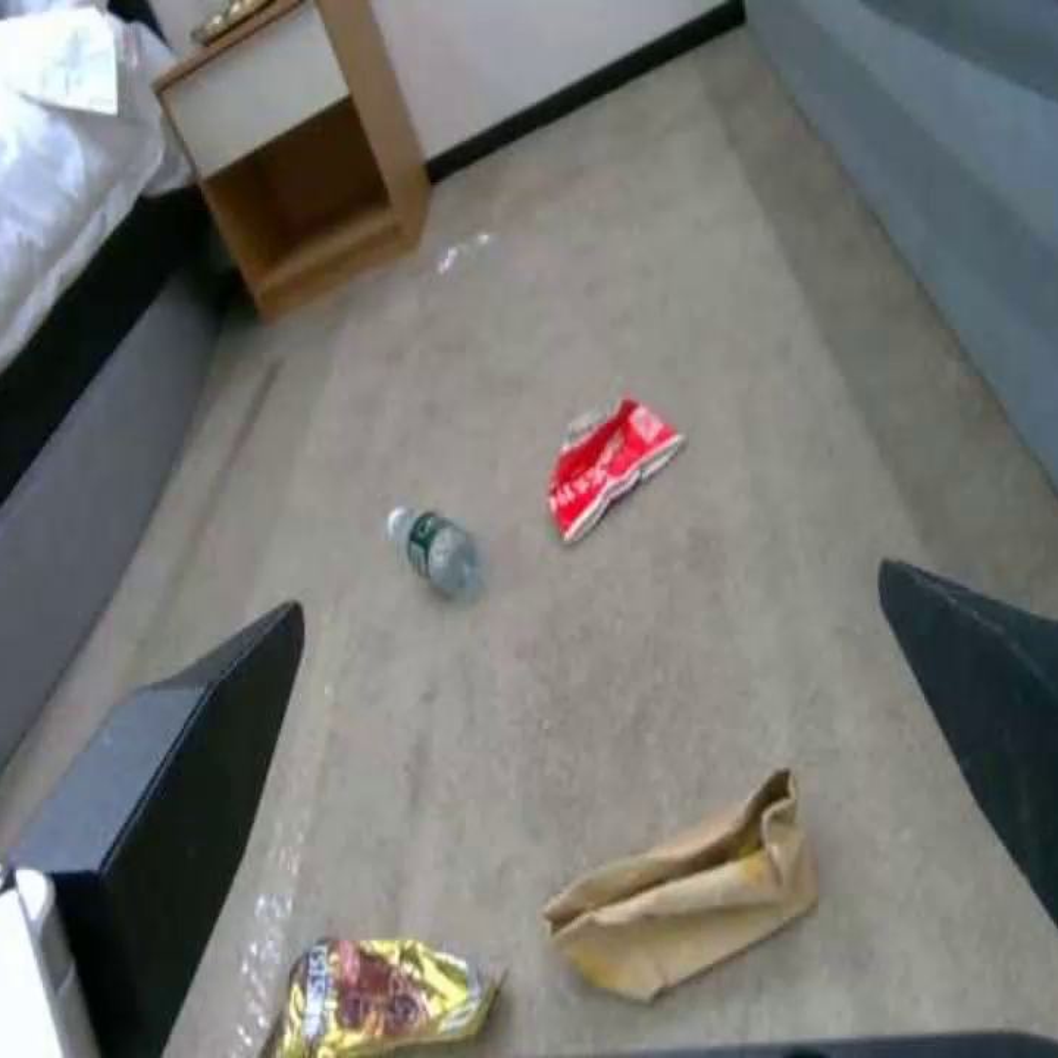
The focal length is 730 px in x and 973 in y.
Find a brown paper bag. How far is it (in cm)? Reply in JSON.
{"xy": [666, 913], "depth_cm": 47.1}
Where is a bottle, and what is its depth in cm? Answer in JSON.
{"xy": [441, 548], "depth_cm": 79.2}
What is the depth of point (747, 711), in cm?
59.0
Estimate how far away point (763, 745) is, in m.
0.567
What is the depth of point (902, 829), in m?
0.488
